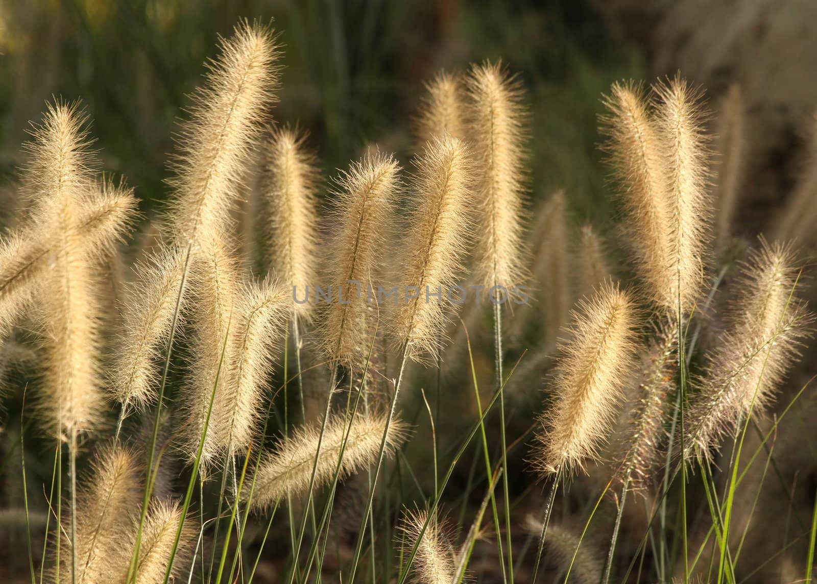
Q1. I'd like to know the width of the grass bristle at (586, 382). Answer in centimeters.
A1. 3.1 cm

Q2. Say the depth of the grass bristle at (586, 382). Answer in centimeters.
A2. 49.9 cm

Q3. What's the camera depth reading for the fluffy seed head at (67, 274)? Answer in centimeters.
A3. 44.6 cm

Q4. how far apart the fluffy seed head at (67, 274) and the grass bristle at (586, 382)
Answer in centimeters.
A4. 22.5 cm

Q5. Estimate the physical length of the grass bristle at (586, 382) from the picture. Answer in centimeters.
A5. 8.7 cm

